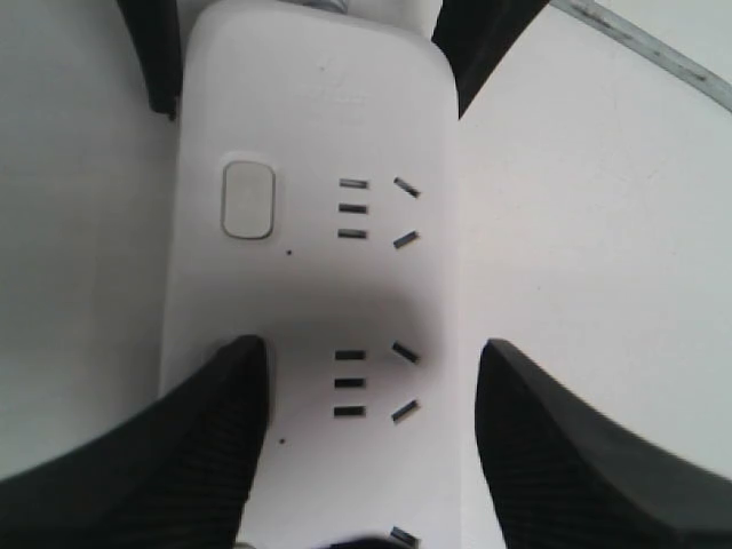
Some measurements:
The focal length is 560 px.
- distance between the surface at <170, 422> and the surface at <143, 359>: 6.8cm
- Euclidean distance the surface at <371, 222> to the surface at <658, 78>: 14.5cm
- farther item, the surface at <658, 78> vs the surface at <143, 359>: the surface at <658, 78>
